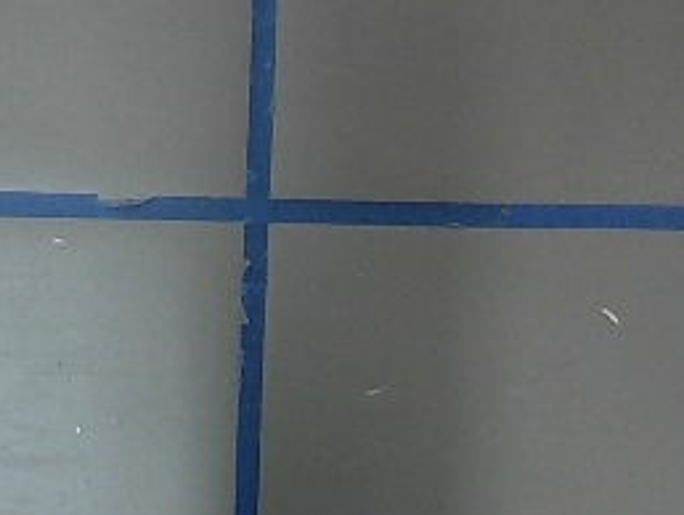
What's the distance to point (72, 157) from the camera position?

483 mm.

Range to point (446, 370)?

510 mm.

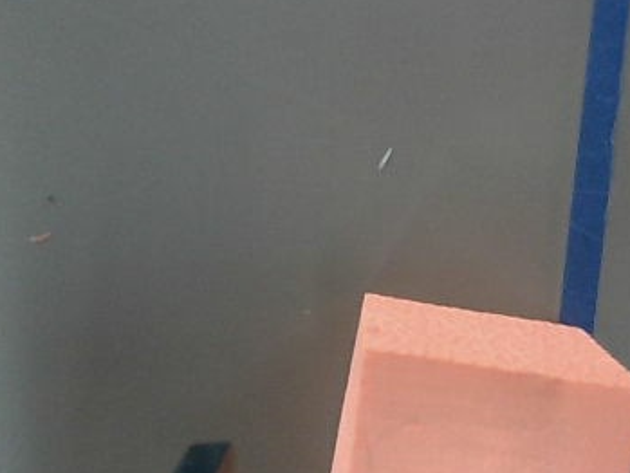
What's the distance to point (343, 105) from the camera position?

209 mm.

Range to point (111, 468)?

213 mm.

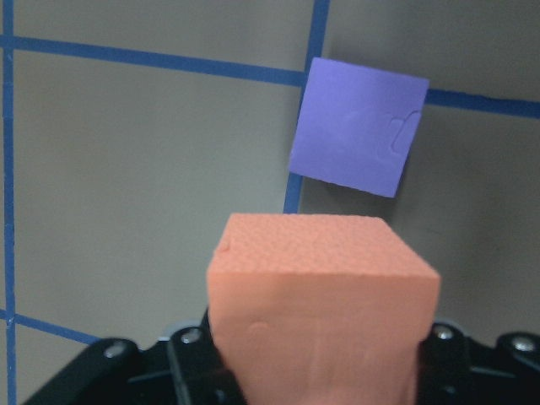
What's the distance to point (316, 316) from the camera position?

109 mm.

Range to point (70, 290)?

337 mm.

